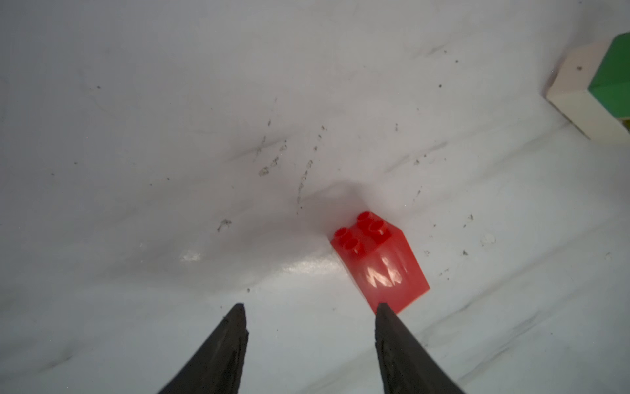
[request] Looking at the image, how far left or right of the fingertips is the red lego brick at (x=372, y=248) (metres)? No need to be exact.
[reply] 0.03 m right or so.
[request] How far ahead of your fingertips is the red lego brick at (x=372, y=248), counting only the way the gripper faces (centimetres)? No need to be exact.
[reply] Around 2 cm to go.
